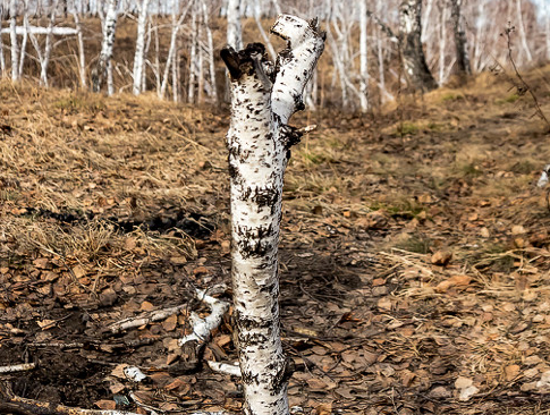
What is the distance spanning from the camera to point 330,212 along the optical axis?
16.2 ft

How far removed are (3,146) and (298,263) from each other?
9.69 feet

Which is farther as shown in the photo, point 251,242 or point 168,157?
point 168,157

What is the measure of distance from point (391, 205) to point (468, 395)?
7.78 ft

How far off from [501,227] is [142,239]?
2.49 meters

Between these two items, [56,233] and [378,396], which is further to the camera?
[56,233]

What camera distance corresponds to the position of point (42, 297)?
335cm

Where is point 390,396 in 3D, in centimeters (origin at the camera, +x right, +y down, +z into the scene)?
(51, 86, 284)

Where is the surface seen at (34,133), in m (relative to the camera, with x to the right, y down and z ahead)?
(-2.31, -0.71, 5.71)

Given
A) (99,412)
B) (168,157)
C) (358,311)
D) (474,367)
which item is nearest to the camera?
(99,412)

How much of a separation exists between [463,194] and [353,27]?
30612 millimetres

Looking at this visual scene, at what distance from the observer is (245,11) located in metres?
37.4

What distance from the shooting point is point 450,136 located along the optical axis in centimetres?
739

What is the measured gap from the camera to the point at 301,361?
3.08m

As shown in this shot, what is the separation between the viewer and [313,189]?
17.6 feet

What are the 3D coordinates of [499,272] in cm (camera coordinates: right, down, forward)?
(134, 40, 386)

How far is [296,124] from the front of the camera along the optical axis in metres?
7.89

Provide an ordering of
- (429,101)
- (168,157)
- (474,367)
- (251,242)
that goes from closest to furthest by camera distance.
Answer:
(251,242) → (474,367) → (168,157) → (429,101)

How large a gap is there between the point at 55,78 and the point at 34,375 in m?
22.8

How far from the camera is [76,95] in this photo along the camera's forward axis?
704 cm

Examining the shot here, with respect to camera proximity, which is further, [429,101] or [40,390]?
[429,101]

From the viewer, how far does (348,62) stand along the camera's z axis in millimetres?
23694

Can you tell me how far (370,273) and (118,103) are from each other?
4421mm
